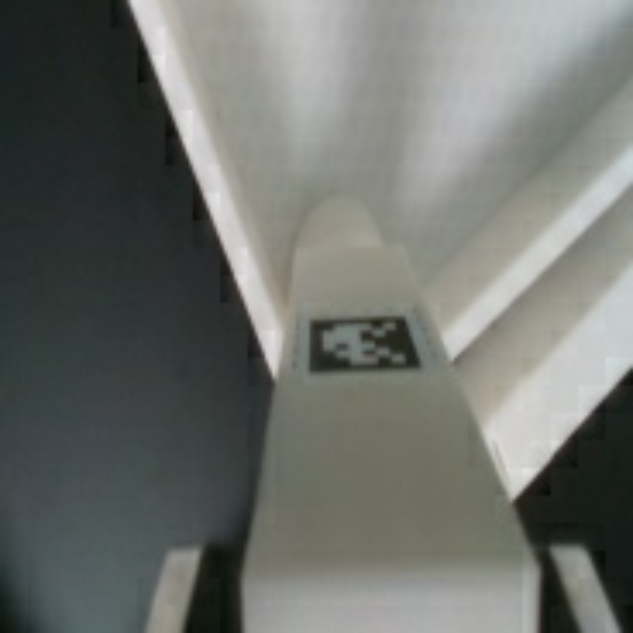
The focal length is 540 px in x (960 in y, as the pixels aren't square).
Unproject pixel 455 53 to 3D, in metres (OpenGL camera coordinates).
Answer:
(0.048, 0.051, -0.185)

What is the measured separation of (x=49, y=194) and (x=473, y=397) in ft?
0.485

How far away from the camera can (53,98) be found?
176 millimetres

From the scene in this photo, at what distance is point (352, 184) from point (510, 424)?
0.235ft

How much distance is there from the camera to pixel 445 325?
179 mm

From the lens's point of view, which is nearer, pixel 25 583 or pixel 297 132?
pixel 297 132

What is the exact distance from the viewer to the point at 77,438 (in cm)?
19.9

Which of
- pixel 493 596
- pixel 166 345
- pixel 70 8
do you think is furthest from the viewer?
pixel 166 345

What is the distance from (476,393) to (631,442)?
87 millimetres

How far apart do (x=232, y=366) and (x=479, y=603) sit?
5.76 inches

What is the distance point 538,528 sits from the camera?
23.0cm

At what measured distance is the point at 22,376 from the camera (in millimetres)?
193

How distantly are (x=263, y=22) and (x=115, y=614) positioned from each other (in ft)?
0.455

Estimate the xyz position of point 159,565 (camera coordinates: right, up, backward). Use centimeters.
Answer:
(-6.0, -5.4, -21.3)

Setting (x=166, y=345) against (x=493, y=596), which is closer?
(x=493, y=596)

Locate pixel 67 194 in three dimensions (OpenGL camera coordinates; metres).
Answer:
(-0.082, 0.023, -0.182)

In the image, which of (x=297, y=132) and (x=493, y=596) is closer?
(x=493, y=596)

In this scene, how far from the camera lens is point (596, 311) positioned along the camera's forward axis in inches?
7.06

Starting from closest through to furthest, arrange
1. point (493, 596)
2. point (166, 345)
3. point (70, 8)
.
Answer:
point (493, 596)
point (70, 8)
point (166, 345)

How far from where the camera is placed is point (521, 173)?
0.196 m

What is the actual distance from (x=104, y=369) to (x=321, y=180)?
8.5 cm

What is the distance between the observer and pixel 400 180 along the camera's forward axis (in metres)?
0.191

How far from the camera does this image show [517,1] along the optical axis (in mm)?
183
